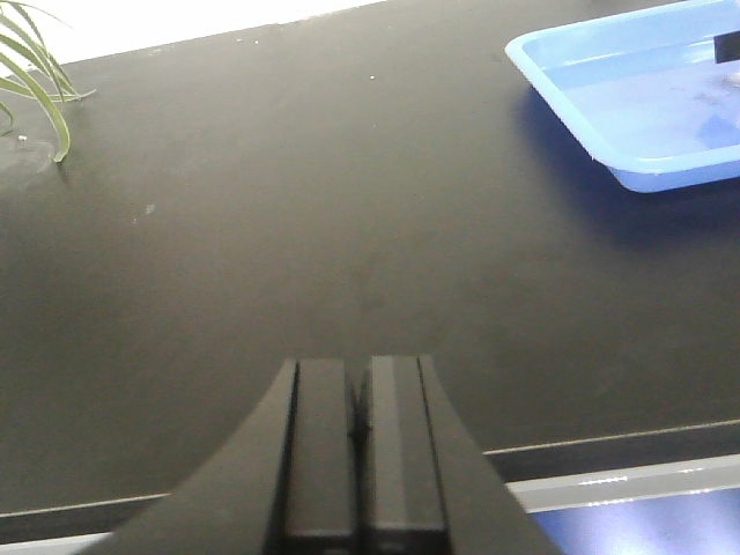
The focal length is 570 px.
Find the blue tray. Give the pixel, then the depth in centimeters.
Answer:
(623, 104), 44.1 centimeters

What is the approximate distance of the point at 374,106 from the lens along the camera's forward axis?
0.522 meters

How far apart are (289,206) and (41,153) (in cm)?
32.2

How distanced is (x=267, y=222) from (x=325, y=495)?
0.334 metres

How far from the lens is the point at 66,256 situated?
417 millimetres

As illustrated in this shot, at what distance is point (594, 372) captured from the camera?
0.258 metres

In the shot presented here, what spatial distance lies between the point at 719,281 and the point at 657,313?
4.0 centimetres

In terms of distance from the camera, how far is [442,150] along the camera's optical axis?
437 mm

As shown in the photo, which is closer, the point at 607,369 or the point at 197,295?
the point at 607,369

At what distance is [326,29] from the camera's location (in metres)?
0.729

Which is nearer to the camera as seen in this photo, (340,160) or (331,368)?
(331,368)

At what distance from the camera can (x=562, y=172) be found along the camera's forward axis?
0.383 metres

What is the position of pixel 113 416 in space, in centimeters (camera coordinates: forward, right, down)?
(28.8, -12.4, 8.3)

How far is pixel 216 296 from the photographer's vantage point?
34.8 centimetres

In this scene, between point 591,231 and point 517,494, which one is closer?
point 517,494

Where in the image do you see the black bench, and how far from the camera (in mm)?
(289, 207), 413 mm

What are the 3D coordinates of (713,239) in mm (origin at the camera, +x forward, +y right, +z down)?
(309, 192, -7)

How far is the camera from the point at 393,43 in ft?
2.117

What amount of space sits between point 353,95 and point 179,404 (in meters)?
0.360
